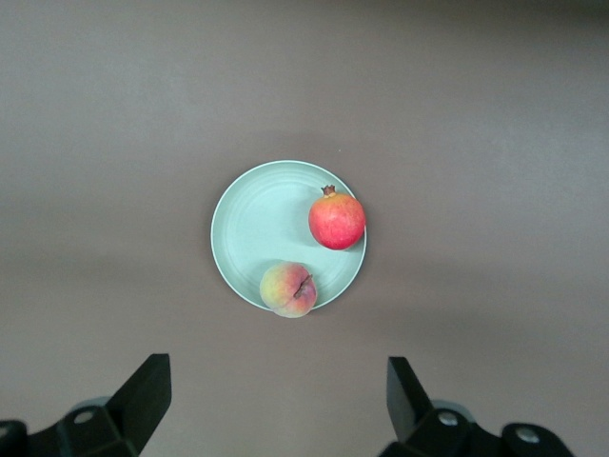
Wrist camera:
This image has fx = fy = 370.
**How far is the surface at 589,264 away from the surface at 191,196?**
The distance is about 61.6 centimeters.

**What distance is there between the surface at 21,298 and the surface at 53,129?**
approx 27.4 centimeters

**how far away is the surface at 21,298 from the camera in this shot**
The surface at 21,298 sits about 58.4 centimeters away.

**Compute the norm of the vector from the surface at 269,49 to the surface at 389,179.**
Around 25.1 centimeters.

